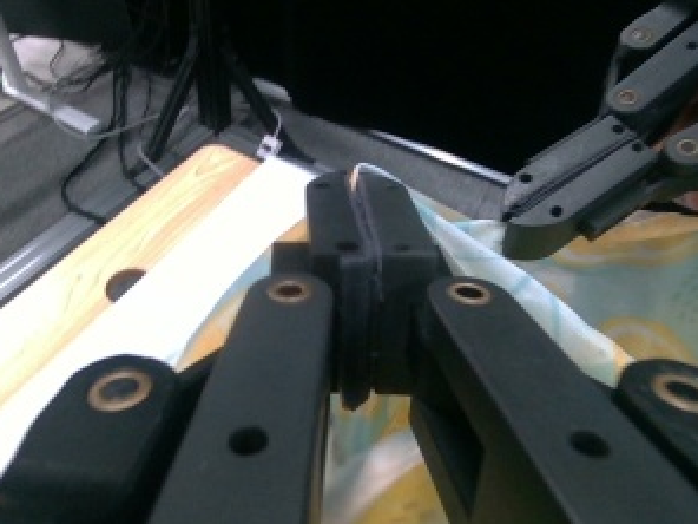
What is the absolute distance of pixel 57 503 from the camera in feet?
0.15

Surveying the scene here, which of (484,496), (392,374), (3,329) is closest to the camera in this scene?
(484,496)

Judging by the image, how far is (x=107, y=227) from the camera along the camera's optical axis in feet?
1.87

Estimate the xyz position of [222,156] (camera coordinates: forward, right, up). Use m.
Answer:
(0.686, -0.172, 0.142)

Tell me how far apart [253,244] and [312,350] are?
510 millimetres

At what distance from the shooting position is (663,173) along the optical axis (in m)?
0.18

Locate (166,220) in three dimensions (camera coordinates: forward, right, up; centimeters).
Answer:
(59.1, -21.6, 4.9)

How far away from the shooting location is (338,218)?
3.97 inches

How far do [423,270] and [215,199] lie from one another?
1.881 feet

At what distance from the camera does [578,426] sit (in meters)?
0.06

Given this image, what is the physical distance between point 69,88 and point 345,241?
6.371ft

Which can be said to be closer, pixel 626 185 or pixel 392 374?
pixel 392 374

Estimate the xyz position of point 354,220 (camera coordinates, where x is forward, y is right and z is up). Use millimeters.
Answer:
(101, 1, 8)

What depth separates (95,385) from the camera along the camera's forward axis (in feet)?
0.20

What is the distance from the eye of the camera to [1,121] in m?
1.54

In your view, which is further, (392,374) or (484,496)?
(392,374)

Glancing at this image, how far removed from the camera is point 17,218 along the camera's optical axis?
1294 millimetres

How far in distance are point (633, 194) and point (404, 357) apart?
13.3 cm

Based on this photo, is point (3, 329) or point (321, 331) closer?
point (321, 331)

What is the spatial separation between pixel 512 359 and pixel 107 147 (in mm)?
1703

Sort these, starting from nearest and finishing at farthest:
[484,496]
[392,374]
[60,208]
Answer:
[484,496] → [392,374] → [60,208]

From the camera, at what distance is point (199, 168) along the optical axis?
662 mm

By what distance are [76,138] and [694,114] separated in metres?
1.69
